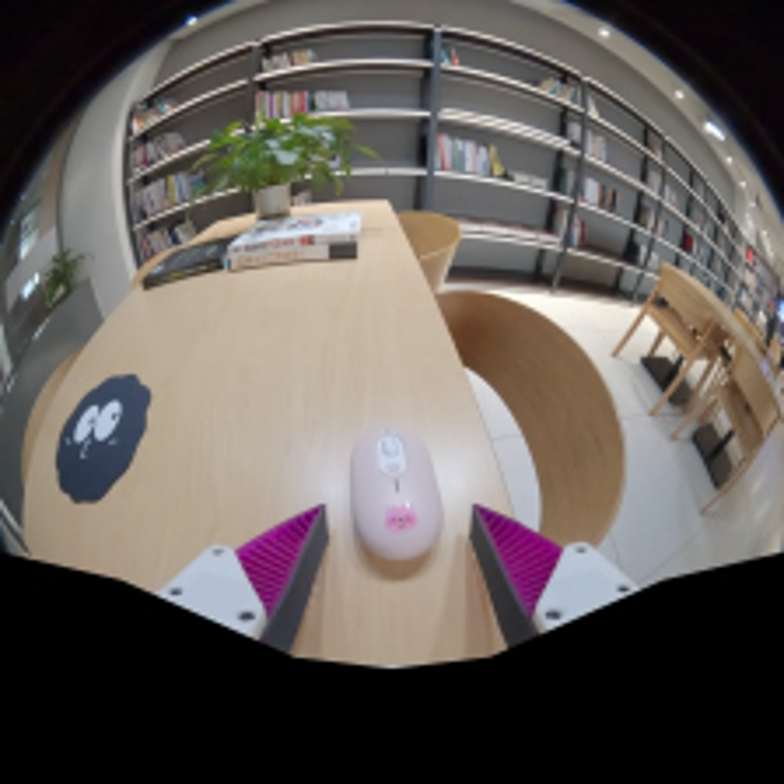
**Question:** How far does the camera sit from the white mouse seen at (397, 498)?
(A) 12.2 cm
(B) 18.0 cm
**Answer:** B

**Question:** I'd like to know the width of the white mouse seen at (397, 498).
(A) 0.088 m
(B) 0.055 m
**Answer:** B

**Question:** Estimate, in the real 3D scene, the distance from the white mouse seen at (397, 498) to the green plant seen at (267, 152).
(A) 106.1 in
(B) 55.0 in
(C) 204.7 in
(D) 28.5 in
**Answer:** D

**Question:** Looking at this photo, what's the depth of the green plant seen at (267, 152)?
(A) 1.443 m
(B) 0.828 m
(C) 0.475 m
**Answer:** C

